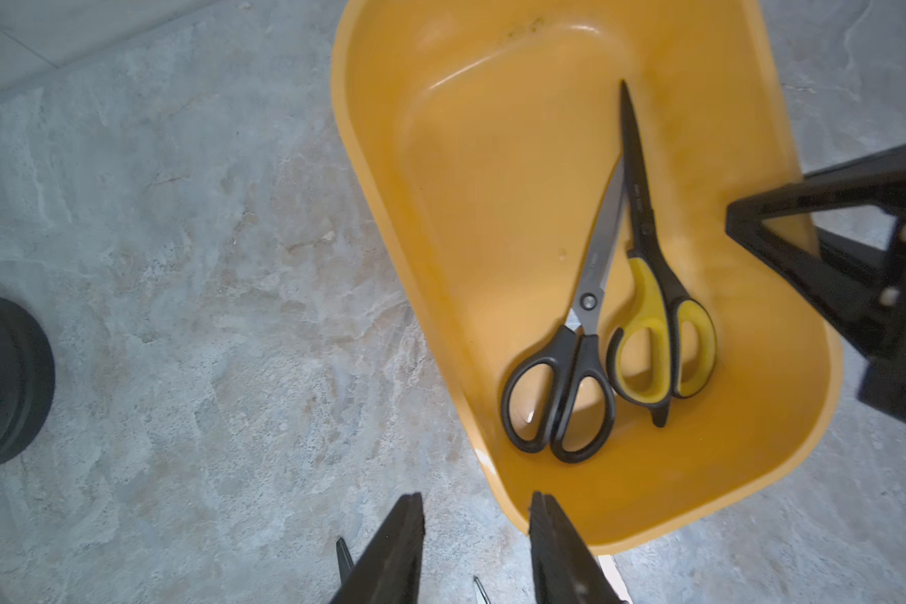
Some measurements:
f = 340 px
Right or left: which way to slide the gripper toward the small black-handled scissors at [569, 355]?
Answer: Confirmed: right.
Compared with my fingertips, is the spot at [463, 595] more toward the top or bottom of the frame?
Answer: The spot at [463, 595] is nearer the bottom of the frame than the fingertips.
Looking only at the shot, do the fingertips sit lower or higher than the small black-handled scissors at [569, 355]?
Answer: In the shot, the fingertips appear lower than the small black-handled scissors at [569, 355].
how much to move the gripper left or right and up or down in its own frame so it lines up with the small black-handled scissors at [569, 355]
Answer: It's 0.051 m to the right and 0.030 m down in the gripper's frame.
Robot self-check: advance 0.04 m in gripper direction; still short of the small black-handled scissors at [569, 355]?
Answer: yes
